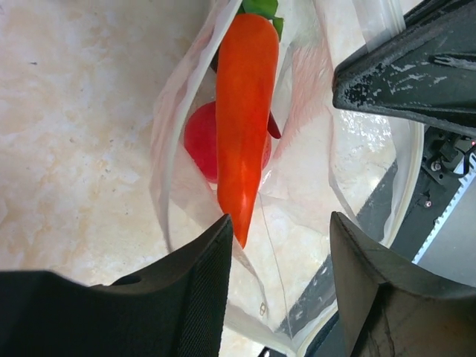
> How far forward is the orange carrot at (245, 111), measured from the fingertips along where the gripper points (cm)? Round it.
Approx. 9 cm.
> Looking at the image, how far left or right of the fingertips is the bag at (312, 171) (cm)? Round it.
Right by 3 cm.
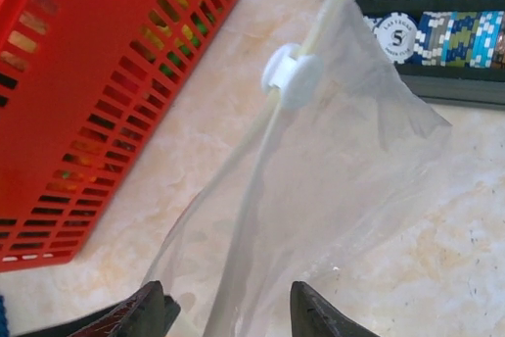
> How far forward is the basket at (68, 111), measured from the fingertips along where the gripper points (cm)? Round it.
Approx. 24 cm.
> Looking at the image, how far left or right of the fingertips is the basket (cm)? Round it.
Left by 14 cm.
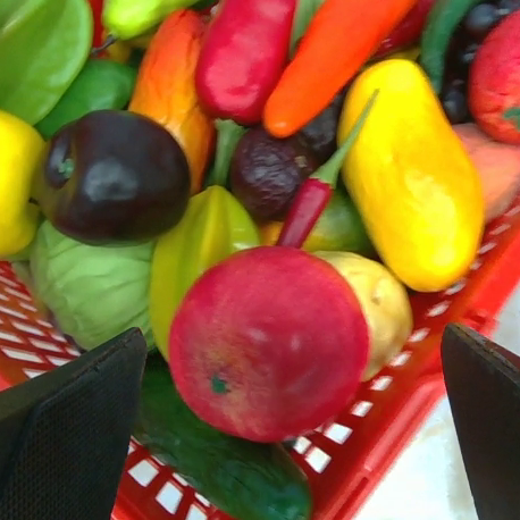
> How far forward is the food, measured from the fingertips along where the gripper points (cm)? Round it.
Approx. 10 cm.
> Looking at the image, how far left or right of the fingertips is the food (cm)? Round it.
Right by 5 cm.
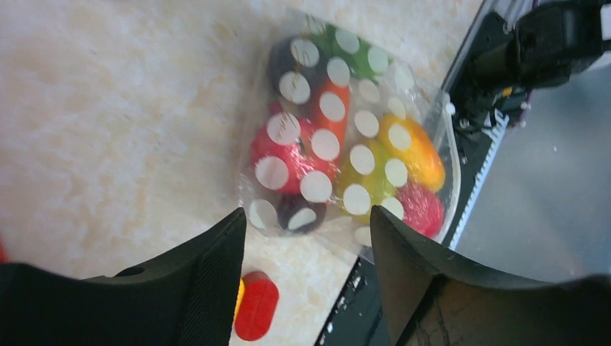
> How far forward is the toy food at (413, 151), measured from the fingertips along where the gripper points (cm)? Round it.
Approx. 16 cm.
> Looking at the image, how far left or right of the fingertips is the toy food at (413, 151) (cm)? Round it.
Right by 11 cm.
